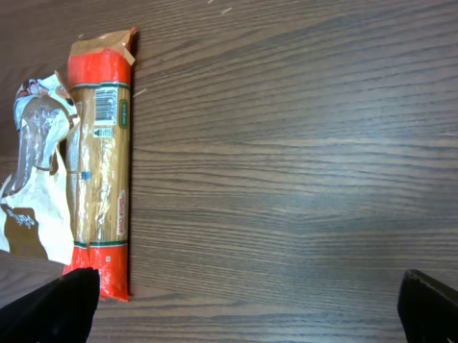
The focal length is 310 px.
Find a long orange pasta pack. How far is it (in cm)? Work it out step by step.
Pixel: (101, 164)
Endpoints: (66, 162), (130, 164)
Size in the image = sqrt((130 - 66)**2 + (164 - 162)**2) = 64 px
Physical size ~ 7.6 cm
Depth = focal length * physical size / size in the image = 310 * 7.6 / 64 = 36.8 cm
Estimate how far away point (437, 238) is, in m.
0.266
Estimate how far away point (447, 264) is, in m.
0.262
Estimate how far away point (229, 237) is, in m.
0.327
